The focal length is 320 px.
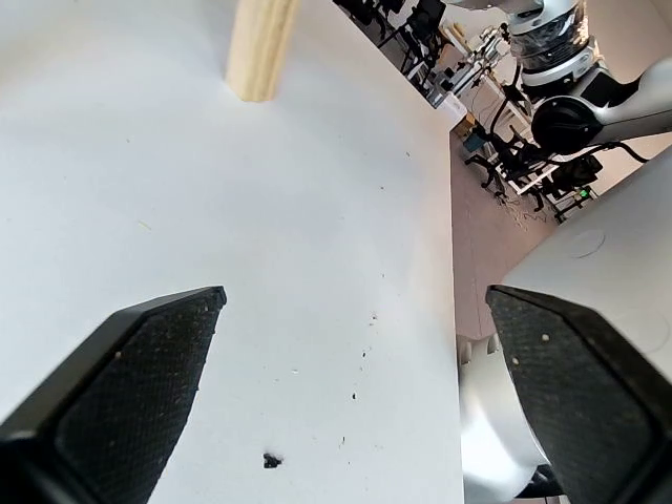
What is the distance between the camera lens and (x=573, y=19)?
0.290 meters

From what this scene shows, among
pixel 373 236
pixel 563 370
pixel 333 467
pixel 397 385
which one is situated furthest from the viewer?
pixel 373 236

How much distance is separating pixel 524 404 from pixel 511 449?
0.523 ft

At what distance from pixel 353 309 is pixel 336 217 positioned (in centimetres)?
7.7

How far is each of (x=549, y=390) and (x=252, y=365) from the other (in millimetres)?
111

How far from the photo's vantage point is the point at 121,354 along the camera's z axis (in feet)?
0.194

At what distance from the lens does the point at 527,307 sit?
0.081m

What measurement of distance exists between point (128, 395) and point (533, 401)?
3.52 inches

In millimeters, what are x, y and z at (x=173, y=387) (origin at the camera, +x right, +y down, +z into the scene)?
(-41, 27, 76)

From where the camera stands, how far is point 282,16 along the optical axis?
0.713 feet

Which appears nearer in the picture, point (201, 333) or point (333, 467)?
point (201, 333)

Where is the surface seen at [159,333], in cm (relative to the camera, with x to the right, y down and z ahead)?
(-4.1, 1.3, 6.9)

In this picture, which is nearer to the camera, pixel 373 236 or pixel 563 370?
pixel 563 370

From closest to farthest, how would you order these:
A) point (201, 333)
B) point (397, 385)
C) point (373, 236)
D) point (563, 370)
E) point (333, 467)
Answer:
point (563, 370)
point (201, 333)
point (333, 467)
point (397, 385)
point (373, 236)

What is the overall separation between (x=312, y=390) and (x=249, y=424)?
3.4cm

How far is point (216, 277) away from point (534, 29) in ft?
1.212

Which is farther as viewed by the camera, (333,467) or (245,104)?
(245,104)

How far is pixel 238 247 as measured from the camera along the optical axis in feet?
0.551

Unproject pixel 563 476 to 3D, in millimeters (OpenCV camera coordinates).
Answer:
(46, 43, 68)

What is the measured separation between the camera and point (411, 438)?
17.1 centimetres

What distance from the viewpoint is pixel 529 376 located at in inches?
3.13

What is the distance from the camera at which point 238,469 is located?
114 millimetres

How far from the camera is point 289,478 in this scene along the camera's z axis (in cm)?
12.4
